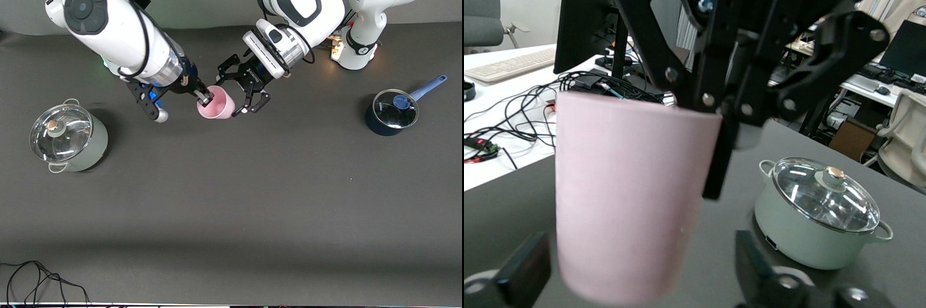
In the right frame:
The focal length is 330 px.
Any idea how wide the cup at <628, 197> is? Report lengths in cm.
5.5 centimetres

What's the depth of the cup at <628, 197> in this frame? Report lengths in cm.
11.5 centimetres

